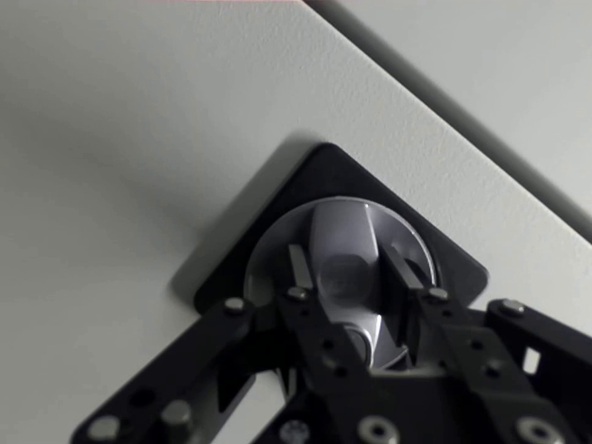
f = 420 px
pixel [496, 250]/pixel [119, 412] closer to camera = pixel [119, 412]
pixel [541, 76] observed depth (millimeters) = 164
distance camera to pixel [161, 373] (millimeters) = 90
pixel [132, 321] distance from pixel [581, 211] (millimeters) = 183
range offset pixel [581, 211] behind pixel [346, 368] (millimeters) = 85
